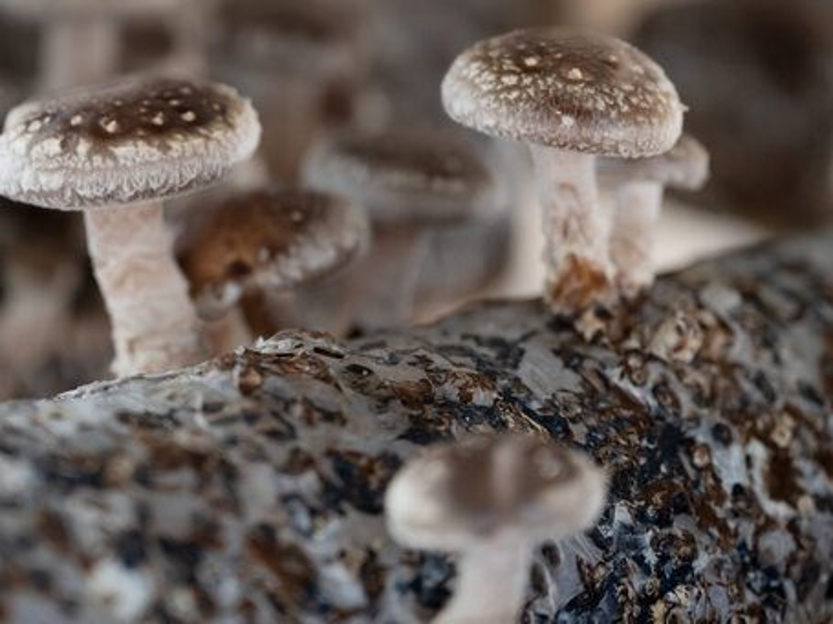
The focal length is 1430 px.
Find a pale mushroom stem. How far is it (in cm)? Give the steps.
Position in the image: (143, 290)
Opposite edges: (118, 207), (167, 368)
Span in the image = √((167 - 118)² + (368 - 207)²) = 168 px
Actual span ≈ 3.7 cm
Depth = focal length · actual span / span in the image = 1430 · 3.7 / 168 = 31.5 cm
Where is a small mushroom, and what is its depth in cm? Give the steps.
Position in the image: (129, 191)
Opposite edges: (110, 85), (158, 370)
Span in the image = √((158 - 110)² + (370 - 85)²) = 289 px
Actual span ≈ 5.6 cm
Depth = focal length · actual span / span in the image = 1430 · 5.6 / 289 = 27.7 cm
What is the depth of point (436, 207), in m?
0.366
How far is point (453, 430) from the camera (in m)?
0.264
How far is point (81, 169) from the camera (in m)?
0.268
